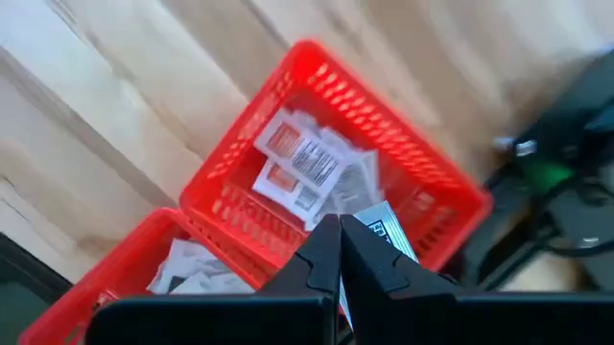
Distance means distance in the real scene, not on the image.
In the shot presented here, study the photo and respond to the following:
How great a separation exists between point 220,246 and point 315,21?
0.540 ft

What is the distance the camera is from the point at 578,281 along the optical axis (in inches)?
11.41

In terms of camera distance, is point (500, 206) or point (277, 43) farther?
point (500, 206)

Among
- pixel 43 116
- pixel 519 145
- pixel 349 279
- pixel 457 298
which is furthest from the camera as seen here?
pixel 519 145

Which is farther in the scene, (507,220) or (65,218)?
(507,220)

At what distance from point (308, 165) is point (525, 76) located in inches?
7.55

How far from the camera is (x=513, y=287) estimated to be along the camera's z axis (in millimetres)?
276

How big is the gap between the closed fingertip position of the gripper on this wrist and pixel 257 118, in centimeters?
10.3

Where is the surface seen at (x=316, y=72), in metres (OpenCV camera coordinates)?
(0.001, -0.061, 0.189)

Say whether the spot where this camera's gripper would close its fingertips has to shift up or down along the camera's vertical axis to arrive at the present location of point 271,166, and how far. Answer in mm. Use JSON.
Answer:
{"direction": "up", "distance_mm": 23}

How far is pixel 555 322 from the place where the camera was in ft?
0.117

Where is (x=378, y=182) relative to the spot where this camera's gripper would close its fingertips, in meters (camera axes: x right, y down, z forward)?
(0.039, -0.011, 0.133)

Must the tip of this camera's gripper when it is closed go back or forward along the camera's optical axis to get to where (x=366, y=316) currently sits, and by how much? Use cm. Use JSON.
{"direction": "back", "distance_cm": 3.7}

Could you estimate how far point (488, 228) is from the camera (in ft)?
0.818

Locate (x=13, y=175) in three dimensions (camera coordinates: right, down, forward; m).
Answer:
(-0.204, 0.002, 0.209)

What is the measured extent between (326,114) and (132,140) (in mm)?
138

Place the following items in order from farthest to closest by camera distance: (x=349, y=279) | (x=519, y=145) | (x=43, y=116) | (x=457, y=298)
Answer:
(x=519, y=145) > (x=43, y=116) > (x=349, y=279) > (x=457, y=298)

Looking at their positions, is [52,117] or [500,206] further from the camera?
[500,206]

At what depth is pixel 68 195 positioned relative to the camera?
218 mm

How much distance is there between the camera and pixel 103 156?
21.6 cm

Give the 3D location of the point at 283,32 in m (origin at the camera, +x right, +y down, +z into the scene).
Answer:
(-0.021, -0.099, 0.217)

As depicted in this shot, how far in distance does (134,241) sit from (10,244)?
116 mm

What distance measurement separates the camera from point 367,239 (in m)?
0.084

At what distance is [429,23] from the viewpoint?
23.1cm

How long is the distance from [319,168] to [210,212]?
0.084 meters

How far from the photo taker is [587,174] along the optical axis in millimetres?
227

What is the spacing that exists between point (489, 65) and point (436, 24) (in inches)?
2.18
